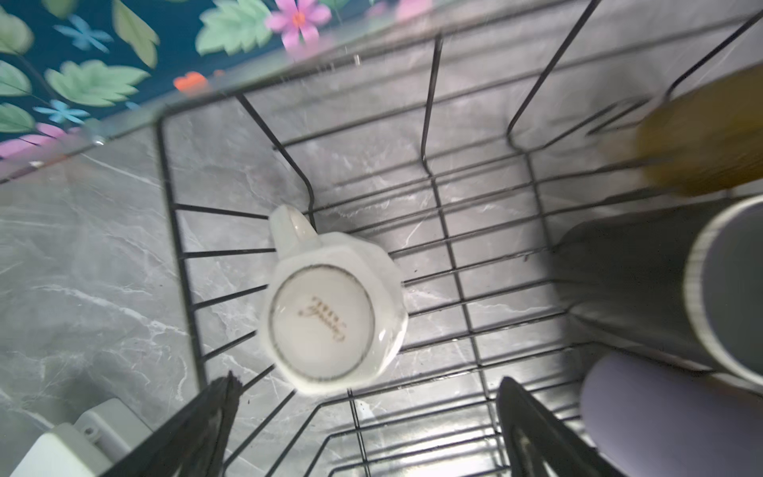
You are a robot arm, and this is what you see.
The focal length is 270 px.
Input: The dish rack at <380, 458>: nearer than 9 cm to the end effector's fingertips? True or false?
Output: false
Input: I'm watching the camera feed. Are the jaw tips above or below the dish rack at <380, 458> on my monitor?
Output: above
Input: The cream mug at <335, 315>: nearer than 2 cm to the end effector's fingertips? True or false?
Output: false
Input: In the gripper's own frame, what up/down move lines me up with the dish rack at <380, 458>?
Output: 18.1 cm down
